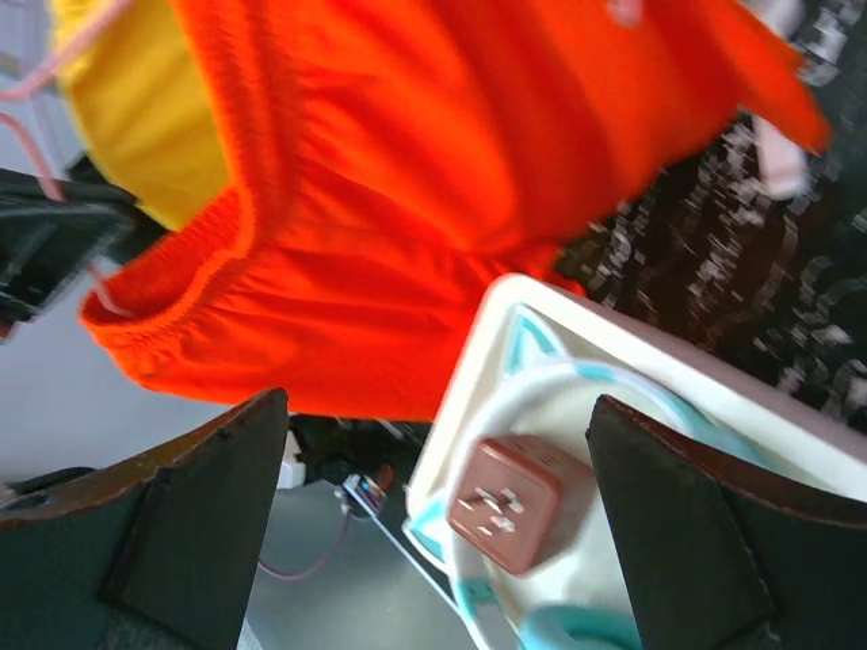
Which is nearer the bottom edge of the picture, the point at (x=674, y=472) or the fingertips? the point at (x=674, y=472)
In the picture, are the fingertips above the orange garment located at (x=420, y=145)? no
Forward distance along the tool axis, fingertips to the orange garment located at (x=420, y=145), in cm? 19.7 centimeters
